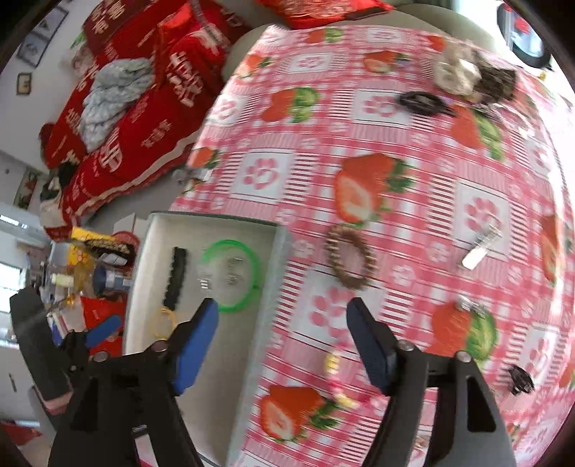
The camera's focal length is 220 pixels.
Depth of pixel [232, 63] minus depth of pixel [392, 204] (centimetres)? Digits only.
31.7

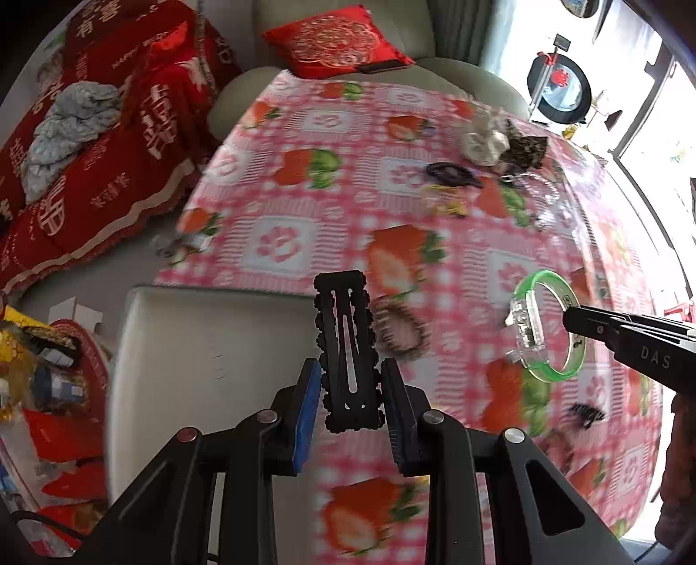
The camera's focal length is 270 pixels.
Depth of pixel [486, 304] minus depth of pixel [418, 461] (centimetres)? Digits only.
17.9

